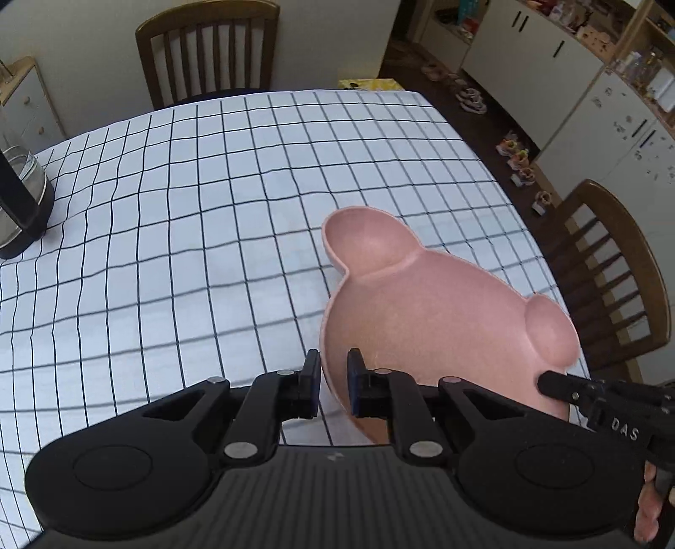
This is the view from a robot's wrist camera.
What's the range from the camera to the surface at column 515, row 166 in cm? A rough figure will do. Digits only.
162
What's the distance to the checked tablecloth at column 190, row 211 from the camera position in cm? A rough figure will do. Digits only.
32
Which one is more in the foreground, the surface at column 419, row 99 or the pink bear-shaped plate at column 439, row 321?
pink bear-shaped plate at column 439, row 321
What depth would a depth sensor at the camera report for the surface at column 247, row 289 in cm? A rough figure will do. Digits only.
29
